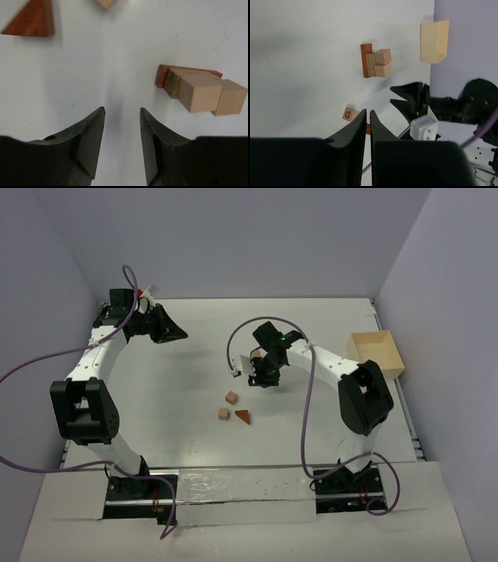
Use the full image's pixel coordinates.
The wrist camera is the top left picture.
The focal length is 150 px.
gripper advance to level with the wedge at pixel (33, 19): 5.9 centimetres.
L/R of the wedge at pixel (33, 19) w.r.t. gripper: Left.
